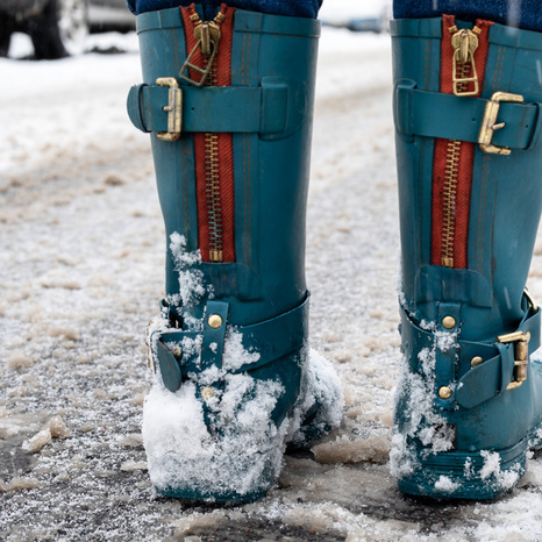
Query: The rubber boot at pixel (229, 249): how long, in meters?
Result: The estimate for the length of the rubber boot at pixel (229, 249) is 0.366 m.
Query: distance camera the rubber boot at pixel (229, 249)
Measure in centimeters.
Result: The range from the camera to the rubber boot at pixel (229, 249) is 85.6 cm.
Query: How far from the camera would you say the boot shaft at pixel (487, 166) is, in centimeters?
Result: The distance from the camera to the boot shaft at pixel (487, 166) is 83.1 cm.
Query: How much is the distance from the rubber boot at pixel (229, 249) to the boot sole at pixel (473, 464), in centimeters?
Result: In the real scene, the rubber boot at pixel (229, 249) and the boot sole at pixel (473, 464) are separated by 24.6 cm, point to point.
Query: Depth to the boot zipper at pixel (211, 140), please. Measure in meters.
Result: From the viewpoint of this photo, the boot zipper at pixel (211, 140) is 0.830 m away.
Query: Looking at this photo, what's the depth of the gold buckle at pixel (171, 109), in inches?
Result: The gold buckle at pixel (171, 109) is at a depth of 32.3 in.
